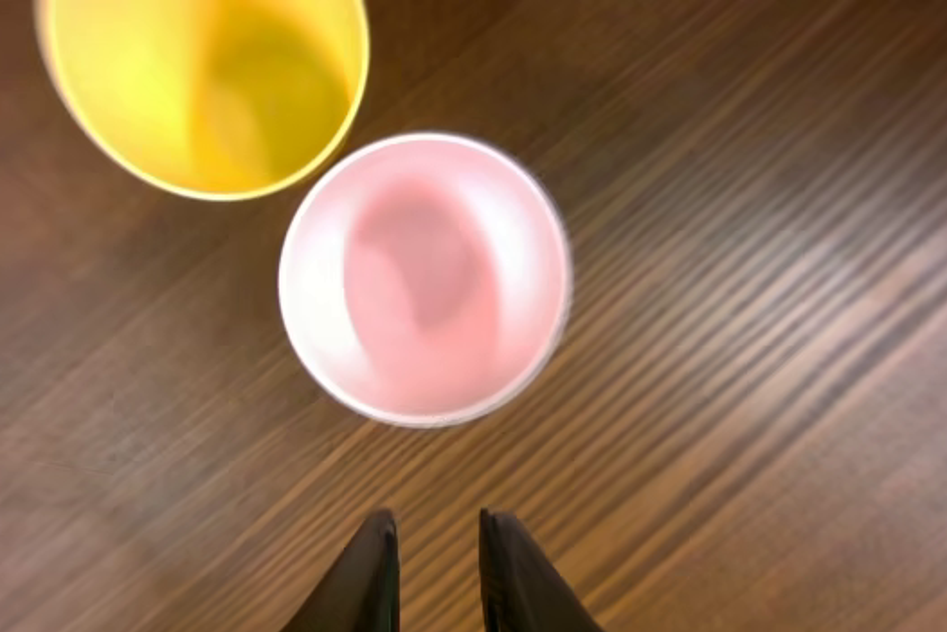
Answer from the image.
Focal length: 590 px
Would light from a torch held at the pink cup near (x=425, y=276) have to travel left or right across the picture to reach the yellow cup near (x=209, y=90)?
A) left B) right
Answer:
A
If the picture were flipped upside down, would the pink cup near (x=425, y=276) be above the yellow cup near (x=209, y=90)?
A) yes B) no
Answer:
A
Sliding the pink cup near (x=425, y=276) straight sideways in the image until it meets the yellow cup near (x=209, y=90), which direction would it travel: left or right?
A) left B) right
Answer:
A
